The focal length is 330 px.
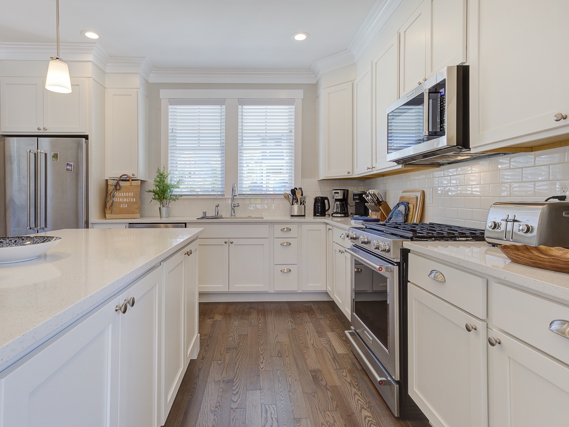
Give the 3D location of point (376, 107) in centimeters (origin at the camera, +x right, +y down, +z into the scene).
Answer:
(79, -91, 284)

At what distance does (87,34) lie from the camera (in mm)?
3145

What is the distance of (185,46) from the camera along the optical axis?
11.1 feet

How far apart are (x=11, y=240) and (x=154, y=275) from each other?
528 millimetres

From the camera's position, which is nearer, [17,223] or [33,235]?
[33,235]

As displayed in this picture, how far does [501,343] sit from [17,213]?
13.2 feet

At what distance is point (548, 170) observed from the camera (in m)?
1.47

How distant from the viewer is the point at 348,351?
94.9 inches

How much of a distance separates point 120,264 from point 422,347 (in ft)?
4.33

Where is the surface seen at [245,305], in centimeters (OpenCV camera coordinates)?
(-41, 98, 353)

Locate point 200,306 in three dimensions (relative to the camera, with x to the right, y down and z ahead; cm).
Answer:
(-89, 99, 354)

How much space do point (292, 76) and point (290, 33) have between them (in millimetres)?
934

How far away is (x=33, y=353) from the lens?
1.88 feet

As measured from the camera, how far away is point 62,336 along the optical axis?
25.8 inches

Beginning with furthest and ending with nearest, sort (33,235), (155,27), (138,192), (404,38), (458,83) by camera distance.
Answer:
(138,192) > (155,27) > (404,38) > (458,83) > (33,235)

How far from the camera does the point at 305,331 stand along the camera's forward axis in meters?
2.79

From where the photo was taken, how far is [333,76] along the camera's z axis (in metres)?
3.68

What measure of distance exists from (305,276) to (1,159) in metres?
3.24

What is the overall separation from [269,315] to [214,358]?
37.3 inches

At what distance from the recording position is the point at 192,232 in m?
2.12

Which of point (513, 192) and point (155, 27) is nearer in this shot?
point (513, 192)

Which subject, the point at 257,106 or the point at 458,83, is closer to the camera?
the point at 458,83

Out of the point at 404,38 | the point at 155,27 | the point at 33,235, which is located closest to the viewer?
the point at 33,235
